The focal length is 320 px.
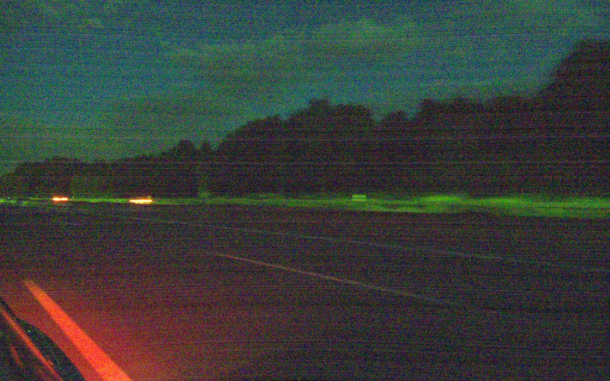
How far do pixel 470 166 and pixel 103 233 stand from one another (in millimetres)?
29725

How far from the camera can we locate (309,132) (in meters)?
66.4

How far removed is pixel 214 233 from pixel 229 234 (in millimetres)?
659

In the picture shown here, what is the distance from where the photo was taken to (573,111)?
38755mm

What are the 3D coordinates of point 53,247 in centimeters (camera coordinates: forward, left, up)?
(932, 727, -165)

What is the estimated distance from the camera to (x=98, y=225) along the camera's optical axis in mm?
16222

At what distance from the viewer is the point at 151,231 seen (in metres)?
12.9

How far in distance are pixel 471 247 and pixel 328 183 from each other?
6892cm

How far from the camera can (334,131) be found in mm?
66636

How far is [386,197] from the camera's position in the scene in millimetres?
34763

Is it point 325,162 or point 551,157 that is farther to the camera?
point 325,162

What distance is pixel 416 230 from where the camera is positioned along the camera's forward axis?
947 centimetres

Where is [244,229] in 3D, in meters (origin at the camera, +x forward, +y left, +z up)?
(13.27, 2.33, -1.62)

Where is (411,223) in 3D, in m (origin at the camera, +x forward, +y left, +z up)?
(9.64, -3.39, -1.01)

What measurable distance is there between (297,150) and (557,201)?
57274 mm

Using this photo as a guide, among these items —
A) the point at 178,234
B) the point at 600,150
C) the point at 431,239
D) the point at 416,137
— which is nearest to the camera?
the point at 431,239

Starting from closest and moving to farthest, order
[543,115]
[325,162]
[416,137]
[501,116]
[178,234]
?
[178,234]
[543,115]
[501,116]
[416,137]
[325,162]

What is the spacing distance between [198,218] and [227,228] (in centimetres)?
477

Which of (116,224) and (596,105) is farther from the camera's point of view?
(596,105)

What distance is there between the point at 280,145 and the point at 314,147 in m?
11.1

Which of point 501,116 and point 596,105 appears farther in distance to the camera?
point 501,116

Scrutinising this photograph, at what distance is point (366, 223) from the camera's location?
34.9ft

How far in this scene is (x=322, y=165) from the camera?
67.2 metres
